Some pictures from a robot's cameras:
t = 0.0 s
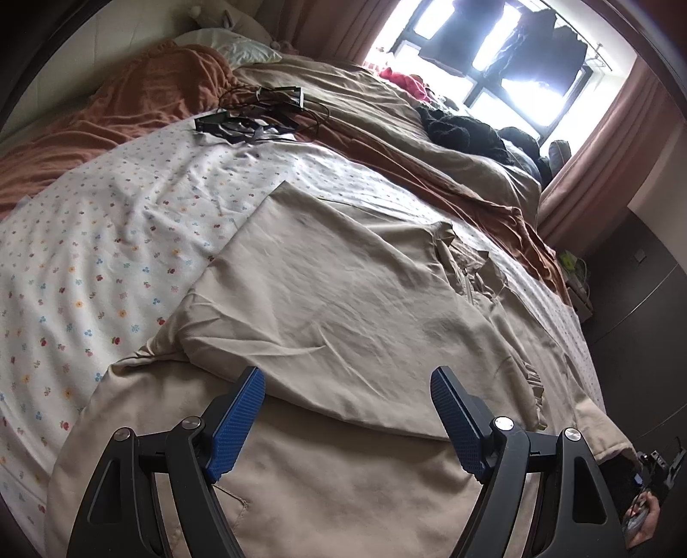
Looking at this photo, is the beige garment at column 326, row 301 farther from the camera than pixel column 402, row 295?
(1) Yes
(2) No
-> 2
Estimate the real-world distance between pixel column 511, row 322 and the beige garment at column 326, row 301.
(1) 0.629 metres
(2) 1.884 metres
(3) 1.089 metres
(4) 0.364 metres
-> 4
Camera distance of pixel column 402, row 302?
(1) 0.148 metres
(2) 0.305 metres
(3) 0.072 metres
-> 2
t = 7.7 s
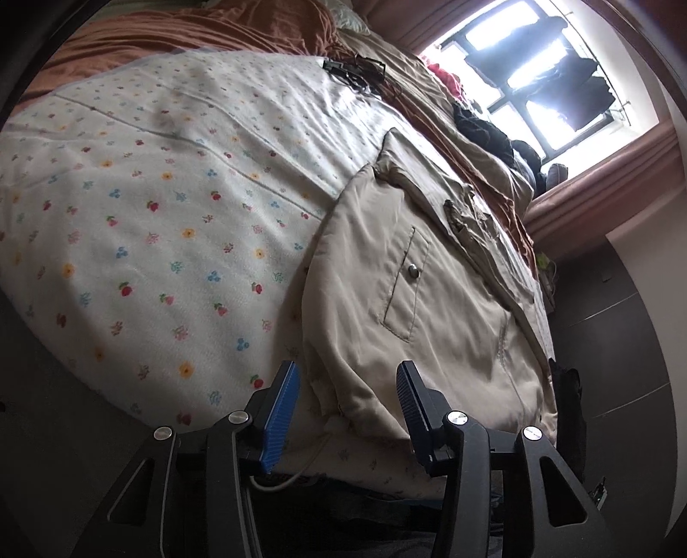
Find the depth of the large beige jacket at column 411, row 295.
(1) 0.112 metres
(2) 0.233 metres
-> 2
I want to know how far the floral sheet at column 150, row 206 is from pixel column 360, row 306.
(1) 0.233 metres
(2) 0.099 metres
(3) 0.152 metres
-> 3
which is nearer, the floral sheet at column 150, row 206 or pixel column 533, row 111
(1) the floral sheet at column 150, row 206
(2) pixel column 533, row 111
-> 1
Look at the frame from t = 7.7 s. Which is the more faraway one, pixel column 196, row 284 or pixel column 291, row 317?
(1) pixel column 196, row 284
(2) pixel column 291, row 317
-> 2
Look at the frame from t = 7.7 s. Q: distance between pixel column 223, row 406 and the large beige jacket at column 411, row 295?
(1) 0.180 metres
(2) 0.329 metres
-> 1
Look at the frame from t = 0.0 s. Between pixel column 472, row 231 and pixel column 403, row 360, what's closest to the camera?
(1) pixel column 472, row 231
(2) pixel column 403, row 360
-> 2
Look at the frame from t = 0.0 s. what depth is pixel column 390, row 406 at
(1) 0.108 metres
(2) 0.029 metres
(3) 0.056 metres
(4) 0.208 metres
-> 4
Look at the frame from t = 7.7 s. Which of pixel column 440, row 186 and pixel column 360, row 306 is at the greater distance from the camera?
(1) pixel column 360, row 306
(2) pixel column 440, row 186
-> 2
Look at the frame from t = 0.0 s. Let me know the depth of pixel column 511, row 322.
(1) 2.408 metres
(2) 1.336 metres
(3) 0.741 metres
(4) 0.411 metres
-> 4
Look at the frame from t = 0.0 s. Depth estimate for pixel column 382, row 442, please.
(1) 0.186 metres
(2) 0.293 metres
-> 1
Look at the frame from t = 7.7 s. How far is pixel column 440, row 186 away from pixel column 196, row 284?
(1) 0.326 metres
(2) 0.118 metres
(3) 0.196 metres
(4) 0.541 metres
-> 4
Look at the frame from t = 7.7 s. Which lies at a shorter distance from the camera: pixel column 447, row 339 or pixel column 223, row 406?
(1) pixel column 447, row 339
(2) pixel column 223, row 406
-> 2
